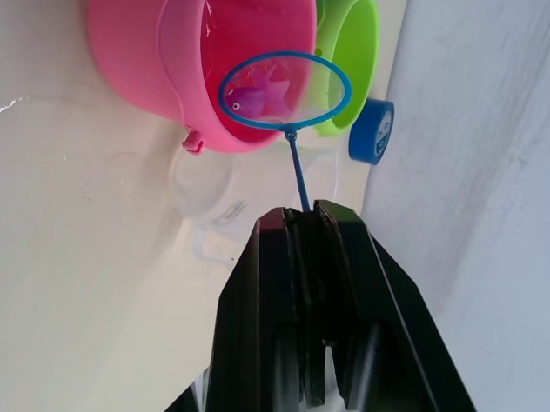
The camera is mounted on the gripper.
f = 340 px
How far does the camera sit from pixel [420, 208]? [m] 0.787 m
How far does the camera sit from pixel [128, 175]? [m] 0.249 m
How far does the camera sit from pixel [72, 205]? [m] 0.222 m
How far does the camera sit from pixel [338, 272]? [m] 0.065 m
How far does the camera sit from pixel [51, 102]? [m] 0.191 m
